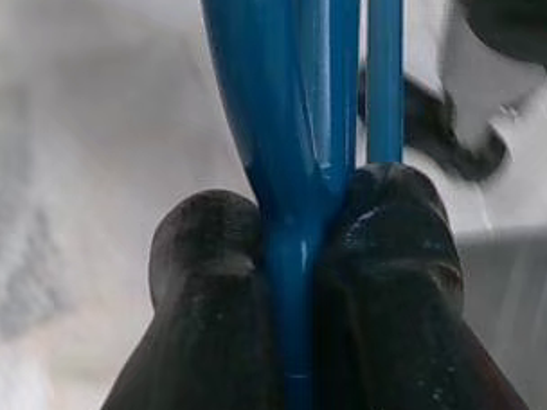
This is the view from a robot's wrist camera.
point column 49, row 218 camera range = 715 mm
depth order point column 162, row 240 vs the blue bar near column 263, row 96 - farther = Point column 162, row 240
point column 110, row 213 z-depth = 730 mm
depth reading for point column 362, row 175 = 100 mm
range to point column 45, row 123 = 733 mm
point column 60, row 11 z distance from camera = 751 mm
